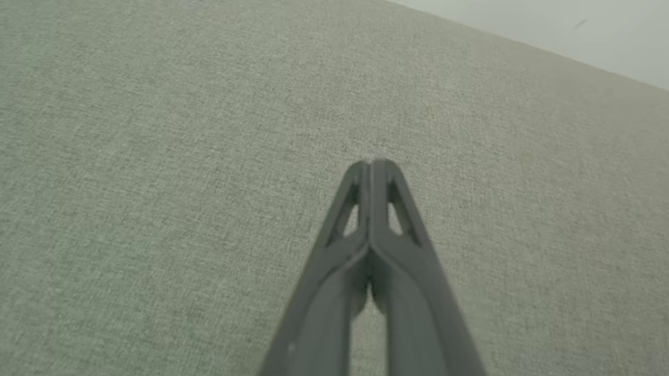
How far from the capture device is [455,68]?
0.355 m

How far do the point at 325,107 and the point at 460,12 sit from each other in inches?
17.62

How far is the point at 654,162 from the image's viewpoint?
0.317m

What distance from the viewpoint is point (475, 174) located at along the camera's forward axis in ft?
0.859

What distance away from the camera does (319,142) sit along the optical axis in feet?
0.829

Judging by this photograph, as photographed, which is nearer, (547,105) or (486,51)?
(547,105)

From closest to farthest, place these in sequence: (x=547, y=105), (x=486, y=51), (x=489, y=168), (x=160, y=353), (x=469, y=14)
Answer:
(x=160, y=353), (x=489, y=168), (x=547, y=105), (x=486, y=51), (x=469, y=14)

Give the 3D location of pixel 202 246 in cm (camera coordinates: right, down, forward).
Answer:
(-5.4, 2.4, 20.0)

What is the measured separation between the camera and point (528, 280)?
0.221m

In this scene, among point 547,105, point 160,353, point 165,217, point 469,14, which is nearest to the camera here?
point 160,353

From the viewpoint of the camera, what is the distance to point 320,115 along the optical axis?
0.269 meters

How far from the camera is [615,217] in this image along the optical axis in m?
0.263

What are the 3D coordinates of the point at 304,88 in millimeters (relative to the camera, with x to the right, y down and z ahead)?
(-17, -61, 283)

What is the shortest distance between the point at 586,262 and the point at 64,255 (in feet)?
0.784

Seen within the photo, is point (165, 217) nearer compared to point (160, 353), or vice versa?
point (160, 353)

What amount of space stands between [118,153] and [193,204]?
0.046 meters

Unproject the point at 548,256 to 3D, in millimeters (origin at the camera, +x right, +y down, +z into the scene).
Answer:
(109, 35, 233)

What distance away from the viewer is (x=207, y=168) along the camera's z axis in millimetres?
227

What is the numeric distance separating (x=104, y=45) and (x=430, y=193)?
0.206 m

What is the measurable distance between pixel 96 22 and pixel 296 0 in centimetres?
15.7

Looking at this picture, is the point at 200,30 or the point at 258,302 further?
the point at 200,30

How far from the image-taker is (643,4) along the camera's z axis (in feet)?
1.929

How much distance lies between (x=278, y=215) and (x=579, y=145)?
0.219 meters
